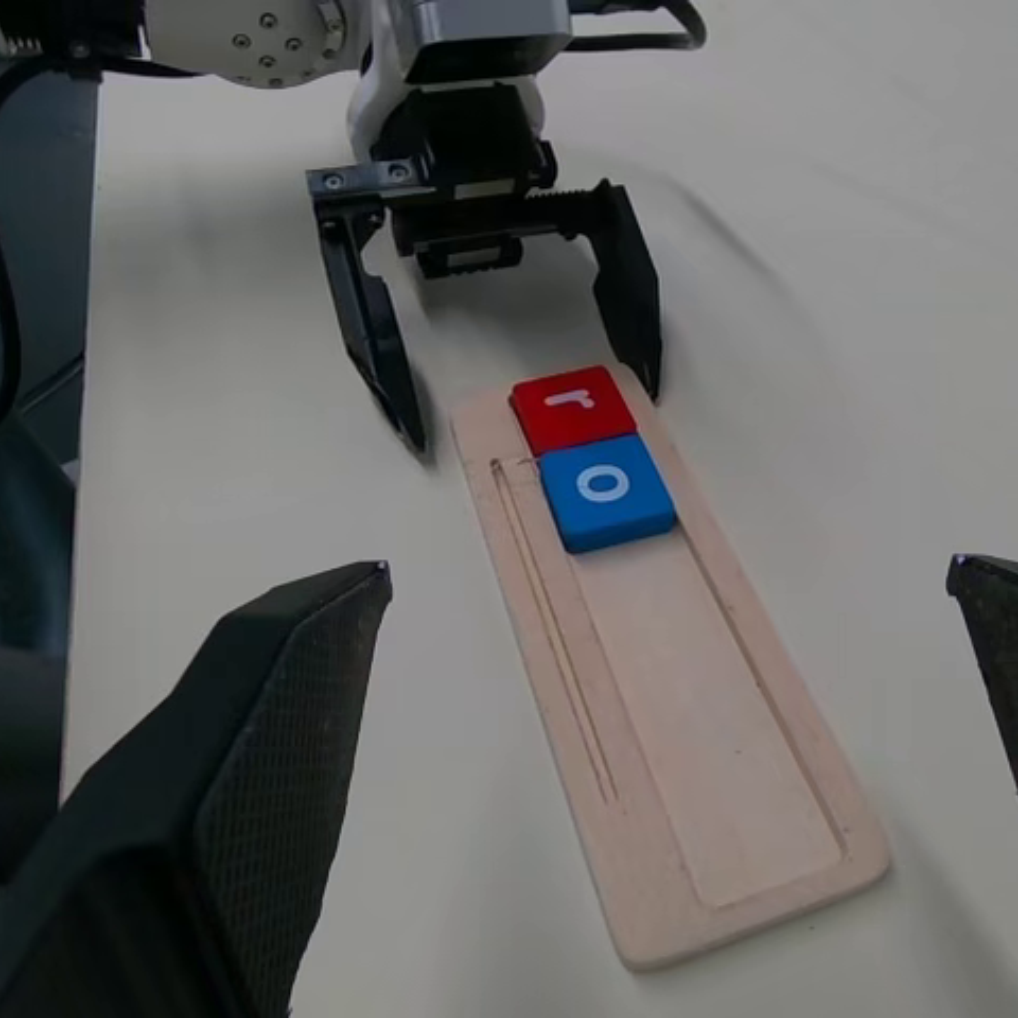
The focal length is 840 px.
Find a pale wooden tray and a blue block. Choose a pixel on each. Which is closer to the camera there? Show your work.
Pale wooden tray: at (720, 811), depth ≈ 17.9 cm
Blue block: at (607, 493), depth ≈ 22.5 cm
Depths: 17.9 < 22.5
Closer to the camera: pale wooden tray
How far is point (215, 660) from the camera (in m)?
0.071
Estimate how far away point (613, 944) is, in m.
0.166
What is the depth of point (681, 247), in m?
0.315
